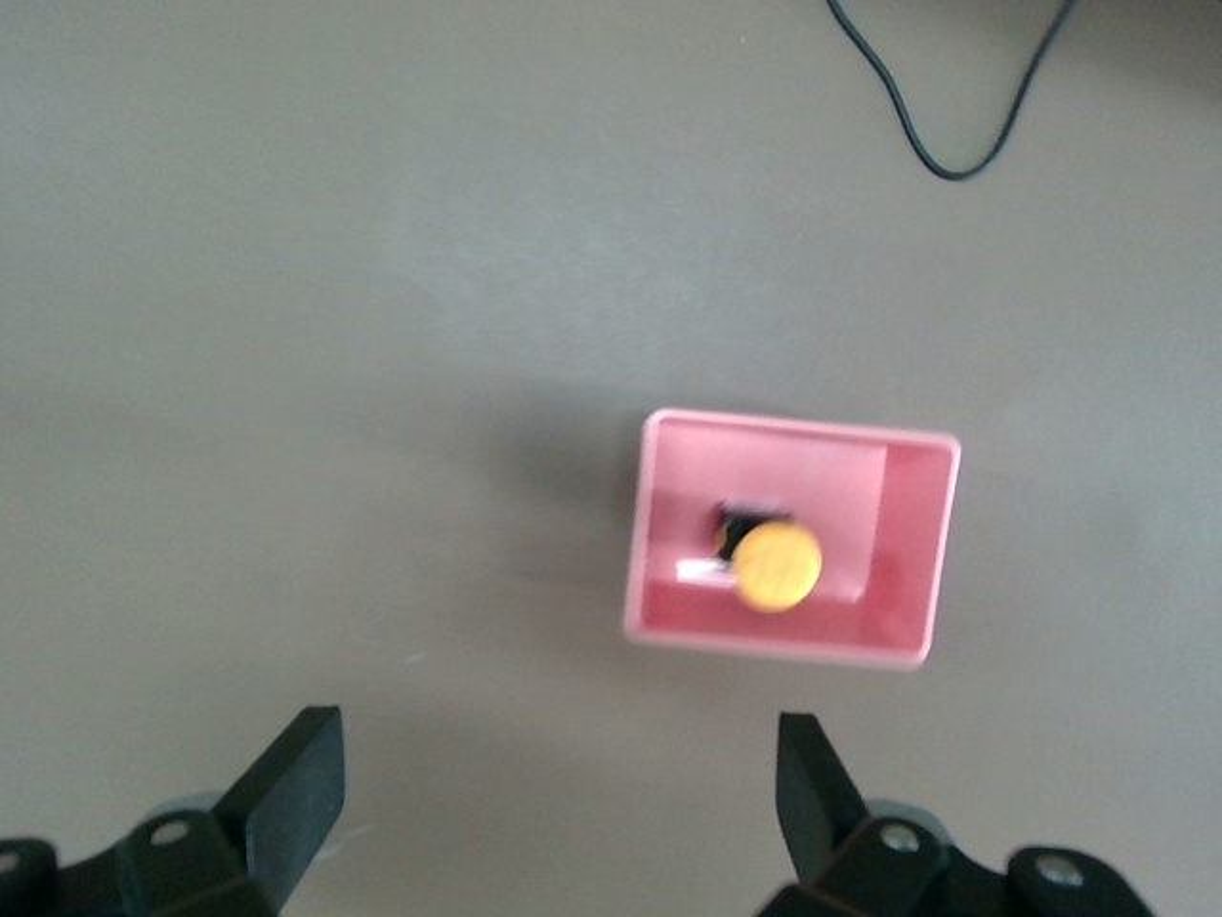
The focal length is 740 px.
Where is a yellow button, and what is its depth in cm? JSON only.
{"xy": [778, 554], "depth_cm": 33.2}
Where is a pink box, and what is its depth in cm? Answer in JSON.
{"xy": [871, 488], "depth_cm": 40.6}
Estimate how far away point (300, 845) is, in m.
0.129
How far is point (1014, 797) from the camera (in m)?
0.432
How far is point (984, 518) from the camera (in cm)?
41.0
